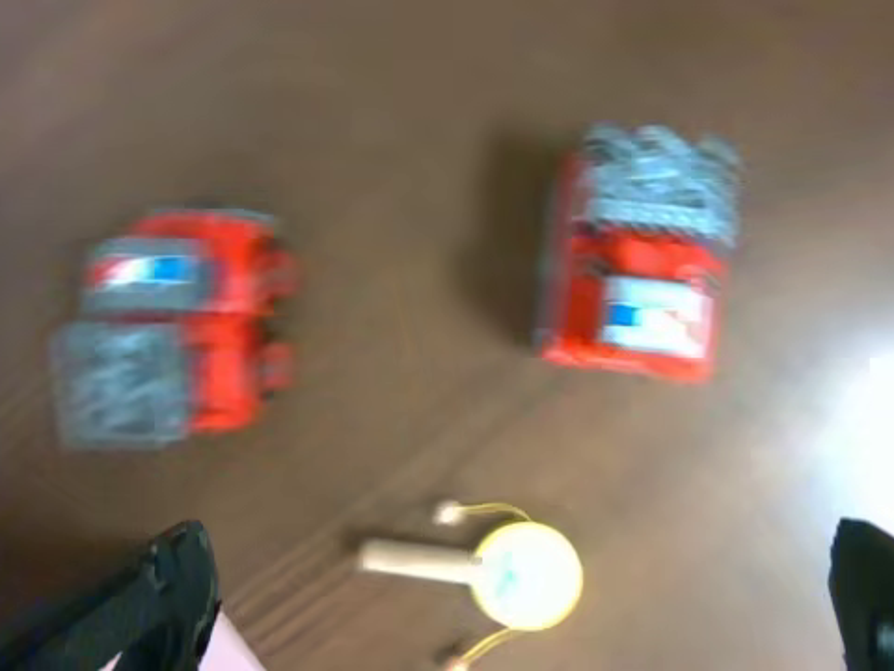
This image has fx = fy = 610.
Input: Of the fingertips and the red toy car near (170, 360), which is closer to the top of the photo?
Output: the red toy car near (170, 360)
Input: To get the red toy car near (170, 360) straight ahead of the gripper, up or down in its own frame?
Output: down
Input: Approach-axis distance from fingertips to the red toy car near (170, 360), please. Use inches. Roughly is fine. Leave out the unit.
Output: 5
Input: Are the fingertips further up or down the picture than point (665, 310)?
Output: down
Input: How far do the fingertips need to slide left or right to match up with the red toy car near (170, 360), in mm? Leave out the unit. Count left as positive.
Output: 128
